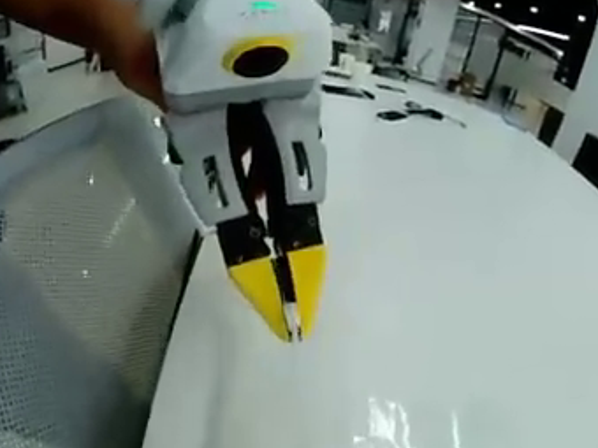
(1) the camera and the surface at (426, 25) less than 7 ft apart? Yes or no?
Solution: No
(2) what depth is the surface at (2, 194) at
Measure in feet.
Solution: That's 0.6 ft.
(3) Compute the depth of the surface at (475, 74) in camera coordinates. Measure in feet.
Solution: Approximately 16.7 ft.
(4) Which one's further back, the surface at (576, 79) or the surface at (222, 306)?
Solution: The surface at (576, 79) sits farther back.
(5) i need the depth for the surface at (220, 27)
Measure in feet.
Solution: The depth is 0.4 ft.
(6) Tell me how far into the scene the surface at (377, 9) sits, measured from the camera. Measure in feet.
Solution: I'd estimate 16.5 ft.
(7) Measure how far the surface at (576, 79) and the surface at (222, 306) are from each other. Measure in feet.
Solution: It's about 11.1 ft.
